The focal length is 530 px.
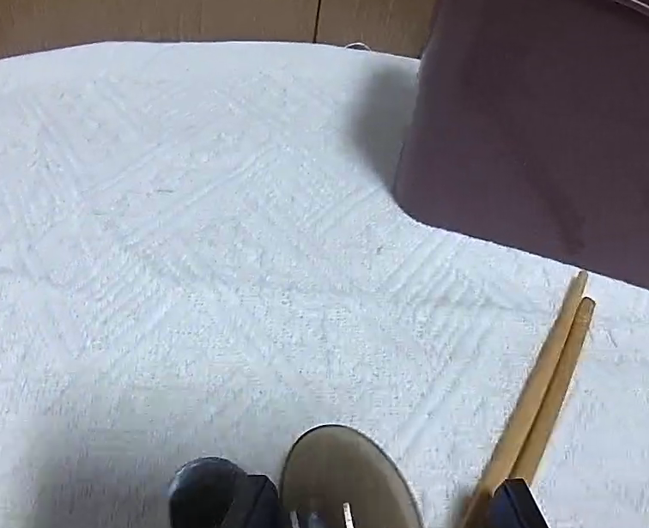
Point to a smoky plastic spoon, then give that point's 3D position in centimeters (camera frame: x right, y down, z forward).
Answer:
(355,526), at (0.6, 5.5, 10.1)

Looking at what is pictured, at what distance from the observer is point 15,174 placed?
0.626ft

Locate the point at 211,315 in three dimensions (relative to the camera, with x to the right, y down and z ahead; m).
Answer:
(-0.033, 0.014, 0.153)

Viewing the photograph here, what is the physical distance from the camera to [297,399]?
0.449 ft

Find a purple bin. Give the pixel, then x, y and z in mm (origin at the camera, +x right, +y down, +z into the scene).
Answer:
(629,138), at (92, -42, 142)

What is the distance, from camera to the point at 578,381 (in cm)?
14.9

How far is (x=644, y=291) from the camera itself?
18.1cm

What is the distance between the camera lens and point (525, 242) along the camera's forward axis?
183 mm

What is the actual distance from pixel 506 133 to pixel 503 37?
3.2 centimetres

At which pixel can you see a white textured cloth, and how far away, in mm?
(106, 250), 166 mm

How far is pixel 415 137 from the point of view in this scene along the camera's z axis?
169 mm

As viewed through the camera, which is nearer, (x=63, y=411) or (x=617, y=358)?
(x=63, y=411)

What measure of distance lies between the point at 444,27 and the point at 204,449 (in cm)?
13.1

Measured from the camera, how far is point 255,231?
0.177 m

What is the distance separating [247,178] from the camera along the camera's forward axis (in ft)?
0.645

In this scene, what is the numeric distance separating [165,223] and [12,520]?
10.7cm

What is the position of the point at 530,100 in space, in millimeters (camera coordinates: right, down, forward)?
(59, -50, 144)

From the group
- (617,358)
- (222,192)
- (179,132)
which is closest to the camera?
(617,358)

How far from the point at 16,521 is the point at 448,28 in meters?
0.174

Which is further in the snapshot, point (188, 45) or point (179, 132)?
point (188, 45)
